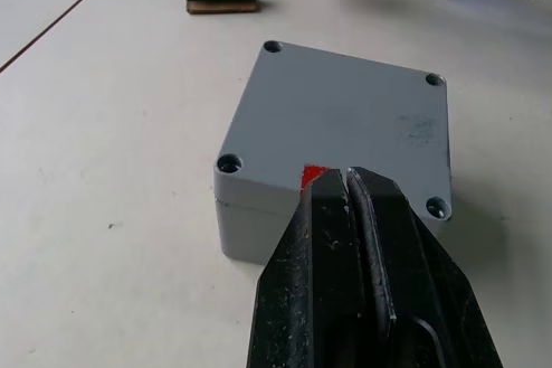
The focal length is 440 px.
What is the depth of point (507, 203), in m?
0.214
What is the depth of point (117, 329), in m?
0.158
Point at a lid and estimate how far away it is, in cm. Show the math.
Pixel: (346, 116)
Opposite edges: (232, 118), (448, 161)
Apparent size = √((448 − 232)² + (161 − 118)²) = 220 px
Real size ≈ 7.7 cm
Distance from the camera = focal length × real size / apparent size = 440 × 7.7 / 220 = 15.4 cm
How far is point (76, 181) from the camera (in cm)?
19.4
